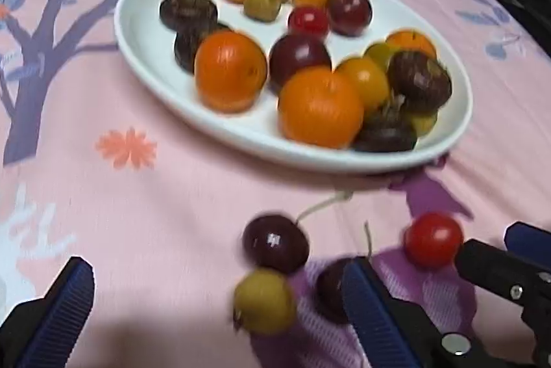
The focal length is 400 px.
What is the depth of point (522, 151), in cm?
25.2
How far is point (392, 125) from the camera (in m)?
0.202
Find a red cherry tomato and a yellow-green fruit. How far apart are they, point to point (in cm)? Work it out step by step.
Red cherry tomato: at (433, 241), depth ≈ 17.3 cm
Yellow-green fruit: at (264, 301), depth ≈ 14.4 cm
Offset across the image ≈ 8.9 cm
Depth offset = 17.3 - 14.4 = 2.9 cm
Total distance = √(offset across the image² + depth offset²) = √(8.9² + 2.9²) = 9.4 cm
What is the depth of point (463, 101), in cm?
23.3
